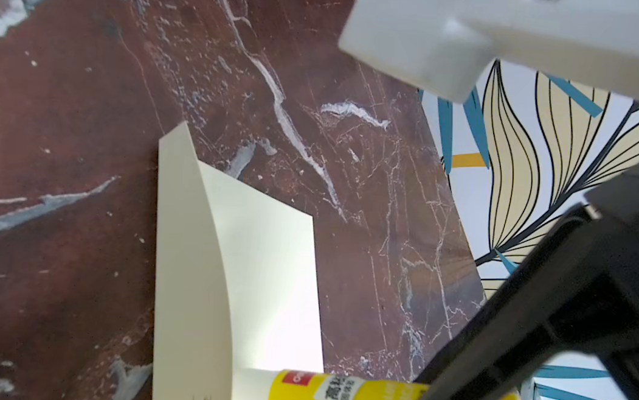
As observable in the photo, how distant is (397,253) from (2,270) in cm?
28.8

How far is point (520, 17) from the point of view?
3.74 inches

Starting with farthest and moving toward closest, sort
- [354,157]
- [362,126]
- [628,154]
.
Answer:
[628,154] → [362,126] → [354,157]

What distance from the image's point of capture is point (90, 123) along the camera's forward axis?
0.447ft

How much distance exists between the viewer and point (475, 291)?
19.64 inches

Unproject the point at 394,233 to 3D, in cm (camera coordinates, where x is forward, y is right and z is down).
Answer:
(35.0, 5.6, 2.7)

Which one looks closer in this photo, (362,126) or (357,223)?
(357,223)

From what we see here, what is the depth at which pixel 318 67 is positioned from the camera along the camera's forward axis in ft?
1.033

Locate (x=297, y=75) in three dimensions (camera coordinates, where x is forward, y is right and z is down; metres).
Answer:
(0.284, -0.017, -0.076)

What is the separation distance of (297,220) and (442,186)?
0.308m

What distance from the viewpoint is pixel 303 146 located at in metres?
0.264

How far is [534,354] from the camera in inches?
3.59

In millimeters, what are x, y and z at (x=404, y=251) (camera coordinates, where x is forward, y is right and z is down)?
(358, 65, 41)

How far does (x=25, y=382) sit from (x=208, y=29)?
0.178m

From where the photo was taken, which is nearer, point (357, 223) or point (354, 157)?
point (357, 223)

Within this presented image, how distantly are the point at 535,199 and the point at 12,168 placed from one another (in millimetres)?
572

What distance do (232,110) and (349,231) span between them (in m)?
0.115

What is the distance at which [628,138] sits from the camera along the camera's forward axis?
52.4 cm

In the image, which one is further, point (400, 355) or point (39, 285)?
point (400, 355)

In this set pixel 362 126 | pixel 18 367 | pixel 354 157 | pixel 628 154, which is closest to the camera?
pixel 18 367

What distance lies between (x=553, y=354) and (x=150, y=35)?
17.5cm

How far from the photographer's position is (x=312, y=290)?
22.7cm

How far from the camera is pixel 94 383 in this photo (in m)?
0.110
